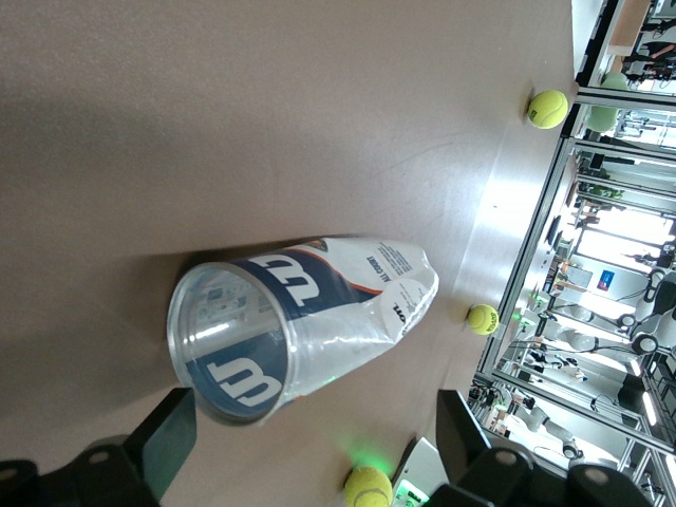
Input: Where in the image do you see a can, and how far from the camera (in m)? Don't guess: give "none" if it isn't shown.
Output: column 301, row 322, 0.18 m
